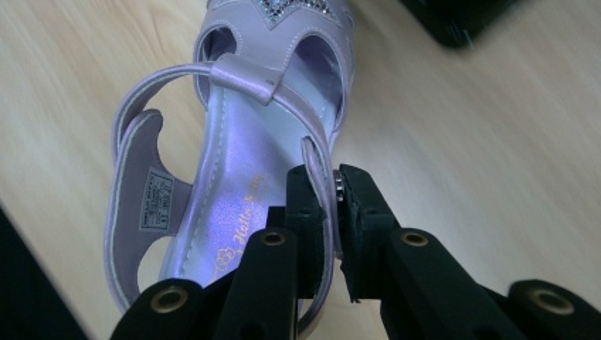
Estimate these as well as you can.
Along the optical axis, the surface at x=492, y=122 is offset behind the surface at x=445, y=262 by one hundred twelve millimetres.
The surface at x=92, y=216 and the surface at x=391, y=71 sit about one hundred eighty-seven millimetres from each other.
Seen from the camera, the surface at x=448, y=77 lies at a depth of one hundred seventy-eight millimetres.
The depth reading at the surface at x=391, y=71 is one hundred seventy-eight millimetres.
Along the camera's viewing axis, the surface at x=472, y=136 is one hundred seventy-four millimetres out.
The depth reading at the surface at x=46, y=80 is one hundred seventy-seven millimetres.
